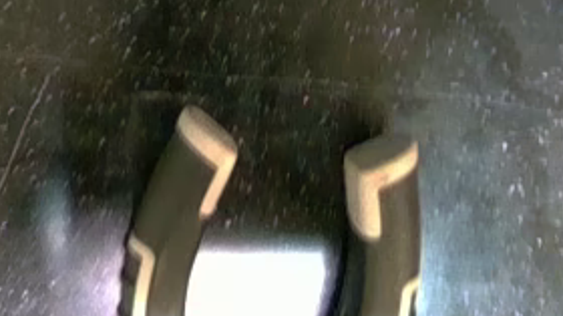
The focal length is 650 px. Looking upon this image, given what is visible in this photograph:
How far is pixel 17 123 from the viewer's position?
0.123 meters

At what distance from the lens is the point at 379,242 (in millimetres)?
123

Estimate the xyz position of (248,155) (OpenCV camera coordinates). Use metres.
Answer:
(-0.007, 0.000, 0.132)

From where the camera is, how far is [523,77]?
0.452ft

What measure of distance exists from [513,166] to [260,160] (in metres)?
0.051

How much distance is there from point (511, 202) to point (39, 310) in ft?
0.333

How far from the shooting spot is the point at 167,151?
4.63 inches

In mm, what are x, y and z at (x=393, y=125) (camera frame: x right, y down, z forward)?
(21, -6, 135)

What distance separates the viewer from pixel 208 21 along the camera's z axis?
0.124m

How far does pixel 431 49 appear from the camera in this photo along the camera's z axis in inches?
5.24

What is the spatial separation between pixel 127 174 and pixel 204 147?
0.023m

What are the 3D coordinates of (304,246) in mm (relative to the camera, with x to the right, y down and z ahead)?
(4, 18, 139)

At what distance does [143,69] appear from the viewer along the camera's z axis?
0.408ft

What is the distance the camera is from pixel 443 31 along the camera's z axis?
0.133 metres

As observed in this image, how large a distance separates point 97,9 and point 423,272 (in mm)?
86

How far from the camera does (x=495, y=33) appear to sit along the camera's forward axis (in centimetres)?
13.4

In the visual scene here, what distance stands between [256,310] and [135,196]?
0.036 metres

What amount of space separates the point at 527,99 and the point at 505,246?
31 mm
